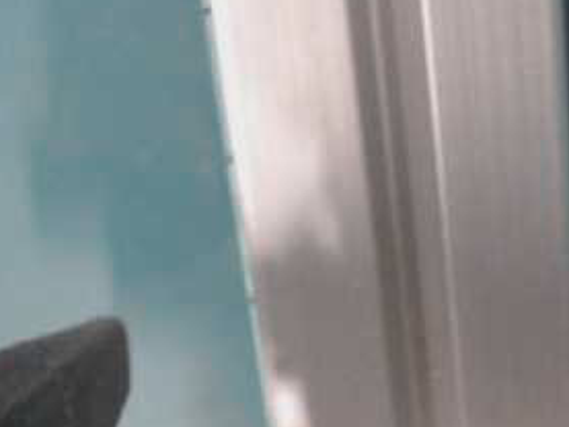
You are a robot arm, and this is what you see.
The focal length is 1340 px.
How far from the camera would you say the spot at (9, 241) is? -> roughly 17.9 cm
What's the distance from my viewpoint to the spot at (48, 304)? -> roughly 18.1 cm
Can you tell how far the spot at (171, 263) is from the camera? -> roughly 17.8 cm
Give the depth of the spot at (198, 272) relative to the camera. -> roughly 17.8 cm
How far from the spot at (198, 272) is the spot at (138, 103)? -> roughly 2.3 cm
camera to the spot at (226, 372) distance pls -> roughly 18.1 cm
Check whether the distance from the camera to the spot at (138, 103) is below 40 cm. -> yep
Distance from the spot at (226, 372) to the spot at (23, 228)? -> roughly 3.3 cm
